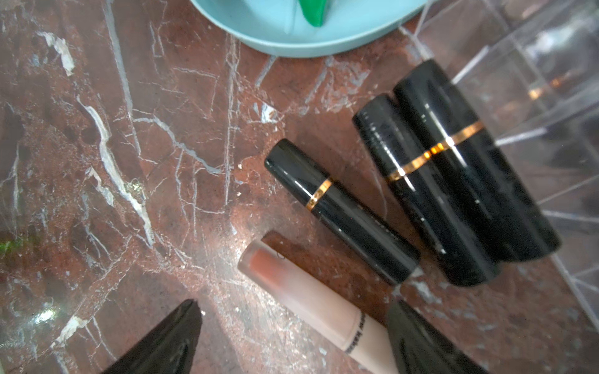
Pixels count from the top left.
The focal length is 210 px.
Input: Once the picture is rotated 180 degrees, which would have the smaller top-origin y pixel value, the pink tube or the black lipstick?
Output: The pink tube.
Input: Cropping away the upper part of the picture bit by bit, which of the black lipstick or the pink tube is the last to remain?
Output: The pink tube.
